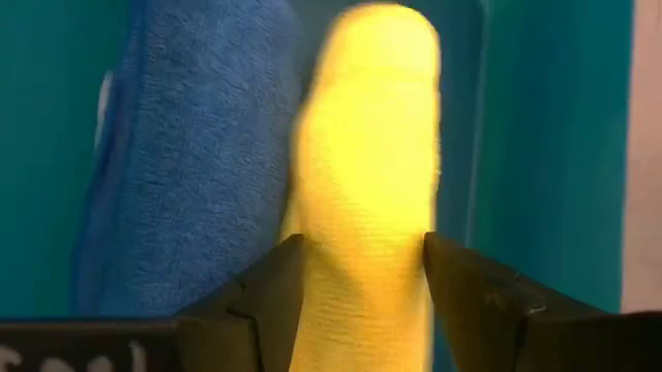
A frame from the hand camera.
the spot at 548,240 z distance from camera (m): 0.147
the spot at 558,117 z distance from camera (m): 0.152
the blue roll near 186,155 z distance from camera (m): 0.095
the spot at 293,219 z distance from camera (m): 0.107
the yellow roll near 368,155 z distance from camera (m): 0.101
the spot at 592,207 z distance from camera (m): 0.138
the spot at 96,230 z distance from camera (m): 0.097
